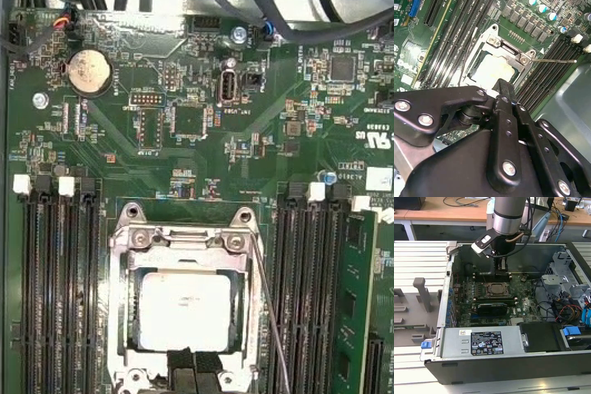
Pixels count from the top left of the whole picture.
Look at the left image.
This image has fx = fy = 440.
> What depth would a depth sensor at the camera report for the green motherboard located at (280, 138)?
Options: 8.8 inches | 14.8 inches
8.8 inches
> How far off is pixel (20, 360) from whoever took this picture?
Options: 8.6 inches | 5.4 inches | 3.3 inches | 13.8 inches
8.6 inches
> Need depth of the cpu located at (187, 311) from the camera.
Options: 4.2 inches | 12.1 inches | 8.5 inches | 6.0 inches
8.5 inches
